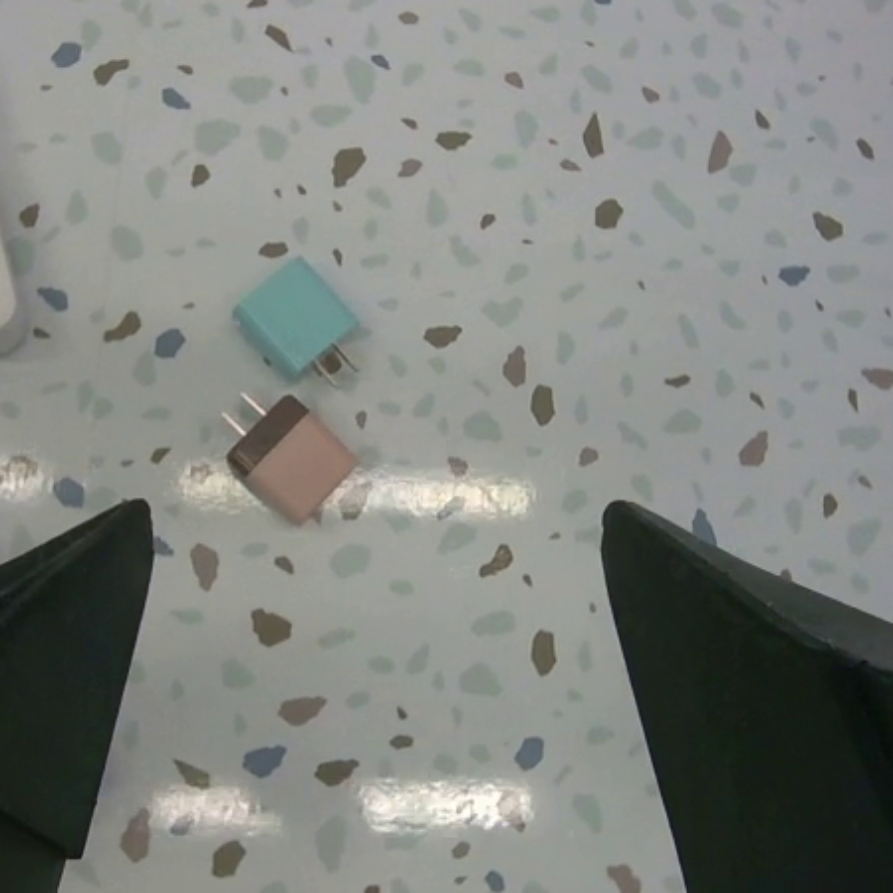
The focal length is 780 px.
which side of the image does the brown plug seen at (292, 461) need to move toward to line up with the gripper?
right
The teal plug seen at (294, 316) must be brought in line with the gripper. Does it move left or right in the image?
right
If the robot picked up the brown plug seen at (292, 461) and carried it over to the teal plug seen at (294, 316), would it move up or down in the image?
up
